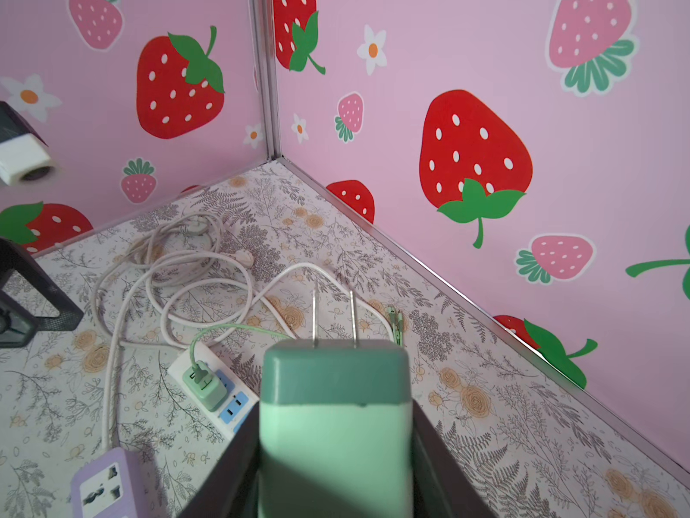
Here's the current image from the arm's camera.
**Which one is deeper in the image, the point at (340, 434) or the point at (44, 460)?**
Looking at the point at (44, 460) and the point at (340, 434), the one further back is the point at (44, 460).

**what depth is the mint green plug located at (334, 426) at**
From the look of it, the mint green plug located at (334, 426) is 73 mm from the camera.

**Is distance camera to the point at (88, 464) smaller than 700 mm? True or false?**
True

